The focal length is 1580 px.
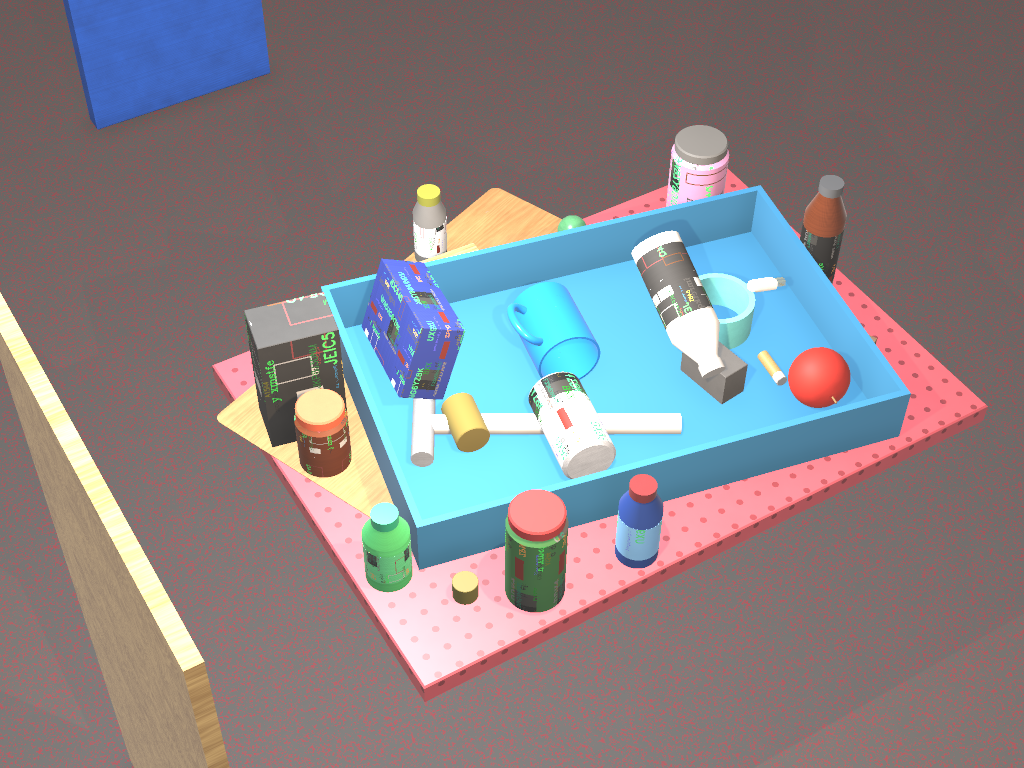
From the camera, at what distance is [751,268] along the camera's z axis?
2.09 m

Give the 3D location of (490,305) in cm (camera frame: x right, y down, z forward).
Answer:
(-2.8, -10.1, 203.6)

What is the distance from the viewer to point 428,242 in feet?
6.76

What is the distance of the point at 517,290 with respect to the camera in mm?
2055

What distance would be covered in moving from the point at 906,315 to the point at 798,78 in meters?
0.80

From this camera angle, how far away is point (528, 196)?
3371mm

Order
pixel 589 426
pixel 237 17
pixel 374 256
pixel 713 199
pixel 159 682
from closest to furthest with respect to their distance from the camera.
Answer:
pixel 159 682, pixel 589 426, pixel 713 199, pixel 374 256, pixel 237 17

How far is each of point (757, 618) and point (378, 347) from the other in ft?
3.30

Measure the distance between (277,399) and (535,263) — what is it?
41.3 centimetres

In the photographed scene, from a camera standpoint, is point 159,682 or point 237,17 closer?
point 159,682

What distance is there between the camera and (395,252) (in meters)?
3.25

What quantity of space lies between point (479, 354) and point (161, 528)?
3.286ft

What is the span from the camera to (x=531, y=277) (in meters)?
2.06

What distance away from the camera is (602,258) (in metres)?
2.08

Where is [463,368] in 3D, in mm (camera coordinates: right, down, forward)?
(-60, -19, 1958)

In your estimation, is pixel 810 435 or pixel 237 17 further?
pixel 237 17

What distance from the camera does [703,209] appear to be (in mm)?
2077

